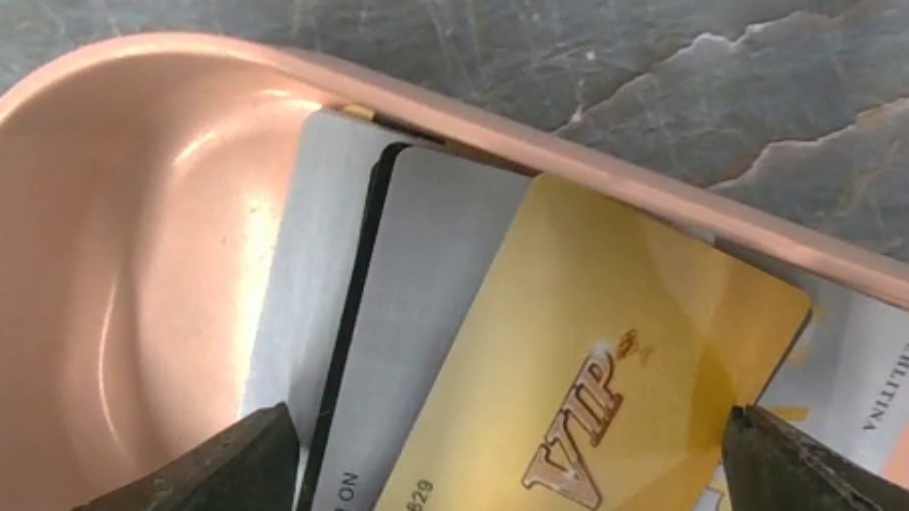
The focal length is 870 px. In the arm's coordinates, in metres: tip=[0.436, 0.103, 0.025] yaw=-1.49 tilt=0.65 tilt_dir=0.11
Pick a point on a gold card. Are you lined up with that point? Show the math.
Gold card: at (574, 426)
Where the gripper would land, going straight down: (507, 425)
Gap right in the picture ≈ 0.011 m
Gap up in the picture ≈ 0.002 m
Picture right, in the arm's axes = (cos(yaw), sin(yaw)) = (cos(-1.49), sin(-1.49)) = (0.081, -0.997)
Picture up, in the arm's axes = (-sin(yaw), cos(yaw)) = (0.997, 0.081)
Move = gap right * picture right + gap up * picture up = 0.011 * (0.081, -0.997) + 0.002 * (0.997, 0.081) = (0.003, -0.011) m
New position = tip + move = (0.436, 0.103) + (0.003, -0.011) = (0.439, 0.092) m
Length of the move = sqrt(0.003^2 + (-0.011)^2) = 0.011 m
Lined up (within 0.02 m)? 0.011 < 0.02, so yes
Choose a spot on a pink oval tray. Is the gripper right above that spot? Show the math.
Pink oval tray: at (94, 228)
Where the gripper would land, going straight down: (507, 425)
Gap right in the picture ≈ -0.070 m
Gap up in the picture ≈ 0.034 m
Picture right, in the arm's axes = (cos(yaw), sin(yaw)) = (cos(-1.49), sin(-1.49)) = (0.081, -0.997)
Picture up, in the arm's axes = (-sin(yaw), cos(yaw)) = (0.997, 0.081)
Move = gap right * picture right + gap up * picture up = -0.070 * (0.081, -0.997) + 0.034 * (0.997, 0.081) = (0.028, 0.073) m
New position = tip + move = (0.436, 0.103) + (0.028, 0.073) = (0.464, 0.176) m
Length of the move = sqrt(0.028^2 + 0.073^2) = 0.078 m
Lined up (within 0.02 m)? 0.078 >= 0.02, so no
